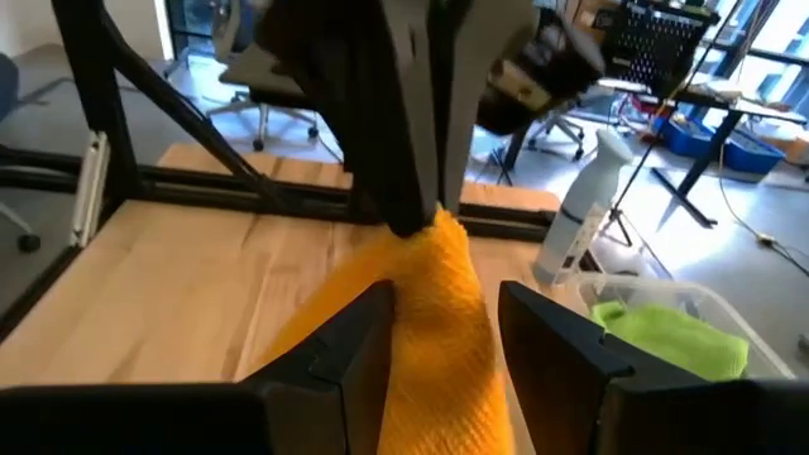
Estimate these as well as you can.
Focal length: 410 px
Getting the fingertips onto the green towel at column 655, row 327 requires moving 23cm to the right, 18cm down and 24cm forward.
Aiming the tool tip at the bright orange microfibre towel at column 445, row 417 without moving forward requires 0cm to the left and 2cm down.
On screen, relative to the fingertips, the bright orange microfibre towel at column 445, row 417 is lower.
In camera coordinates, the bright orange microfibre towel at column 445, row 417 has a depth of 10cm.
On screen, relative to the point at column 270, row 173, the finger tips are lower.
